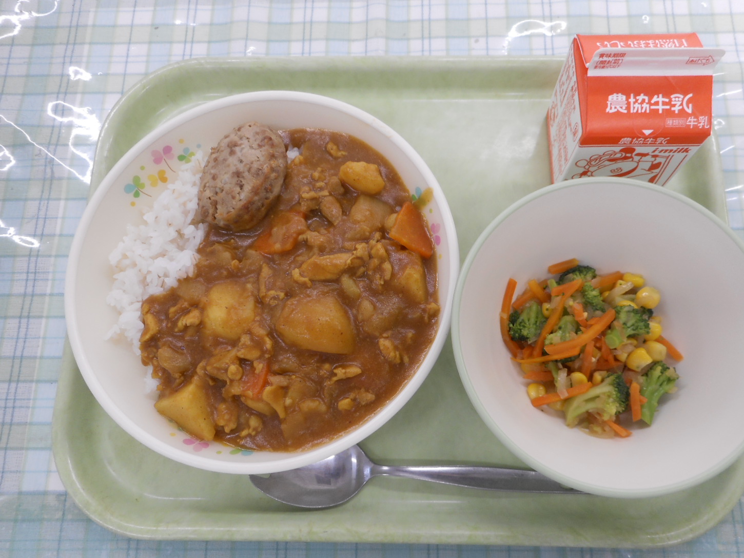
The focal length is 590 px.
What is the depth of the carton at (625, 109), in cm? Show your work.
Edges: (547, 111), (711, 111)
Physical span ≈ 8.2 cm
Span in pixels = 711 - 547 = 164 px
Distance from the camera = focal length × physical span / span in pixels = 590 × 8.2 / 164 = 29.5 cm
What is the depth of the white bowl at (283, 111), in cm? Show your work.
Edges: (65, 277), (458, 277)
Physical span ≈ 19.9 cm
Span in pixels = 458 - 65 = 393 px
Distance from the camera = focal length × physical span / span in pixels = 590 × 19.9 / 393 = 29.9 cm
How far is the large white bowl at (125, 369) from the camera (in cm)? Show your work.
Edges: (65, 281), (457, 281)
Physical span ≈ 19.8 cm
Span in pixels = 457 - 65 = 392 px
Distance from the camera = focal length × physical span / span in pixels = 590 × 19.8 / 392 = 29.8 cm
